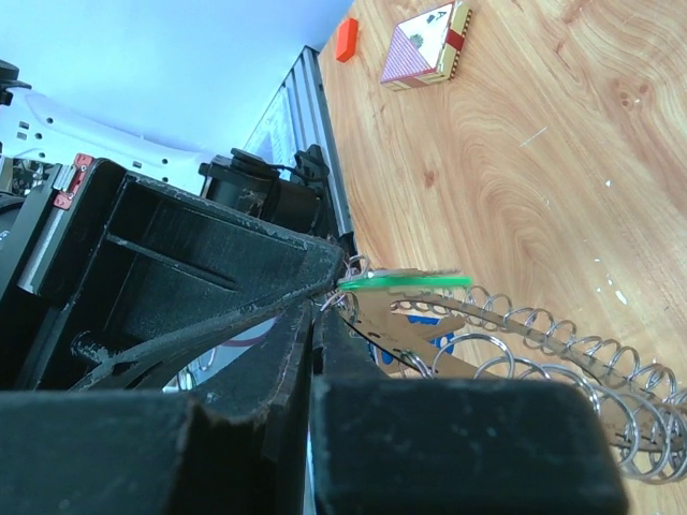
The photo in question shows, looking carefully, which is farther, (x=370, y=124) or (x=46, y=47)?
(x=46, y=47)

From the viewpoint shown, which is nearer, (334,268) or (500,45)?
(334,268)

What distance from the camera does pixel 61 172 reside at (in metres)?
0.152

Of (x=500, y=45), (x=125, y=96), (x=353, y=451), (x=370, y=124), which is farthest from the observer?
(x=125, y=96)

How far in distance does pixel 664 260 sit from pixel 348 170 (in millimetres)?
352

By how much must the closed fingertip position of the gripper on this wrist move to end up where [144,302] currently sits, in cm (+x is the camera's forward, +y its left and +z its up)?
(1.5, 6.2, 0.1)

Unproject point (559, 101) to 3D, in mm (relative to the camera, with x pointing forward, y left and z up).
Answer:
(323, -151, 109)

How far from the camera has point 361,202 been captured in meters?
0.507

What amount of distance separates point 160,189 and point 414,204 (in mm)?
300

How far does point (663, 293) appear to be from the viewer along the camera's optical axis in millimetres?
247

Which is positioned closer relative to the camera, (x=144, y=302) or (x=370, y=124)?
(x=144, y=302)

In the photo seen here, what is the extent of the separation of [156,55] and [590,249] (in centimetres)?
66.3

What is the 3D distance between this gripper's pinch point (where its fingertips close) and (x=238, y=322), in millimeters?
26

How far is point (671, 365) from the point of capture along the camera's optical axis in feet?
0.778

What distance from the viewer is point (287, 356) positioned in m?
0.098

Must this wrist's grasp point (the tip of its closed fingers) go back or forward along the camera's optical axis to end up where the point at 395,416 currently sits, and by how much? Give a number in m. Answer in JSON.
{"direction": "back", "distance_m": 0.116}

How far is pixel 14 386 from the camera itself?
0.517 feet

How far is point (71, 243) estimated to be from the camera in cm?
15.0

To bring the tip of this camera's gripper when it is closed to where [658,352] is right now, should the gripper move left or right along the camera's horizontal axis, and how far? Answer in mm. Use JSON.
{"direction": "right", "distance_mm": 174}

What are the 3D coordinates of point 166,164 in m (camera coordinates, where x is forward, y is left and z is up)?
(0.464, 0.180, 0.095)

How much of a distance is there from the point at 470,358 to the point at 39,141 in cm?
43.1

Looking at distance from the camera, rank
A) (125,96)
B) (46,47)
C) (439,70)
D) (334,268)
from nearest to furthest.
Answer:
(334,268) → (439,70) → (46,47) → (125,96)

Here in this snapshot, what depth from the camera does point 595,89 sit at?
0.302 metres

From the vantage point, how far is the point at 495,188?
13.96 inches

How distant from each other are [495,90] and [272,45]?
1.500 ft

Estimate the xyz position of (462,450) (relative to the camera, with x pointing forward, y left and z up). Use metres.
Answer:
(0.031, -0.008, -0.013)

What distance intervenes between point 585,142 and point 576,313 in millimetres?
112
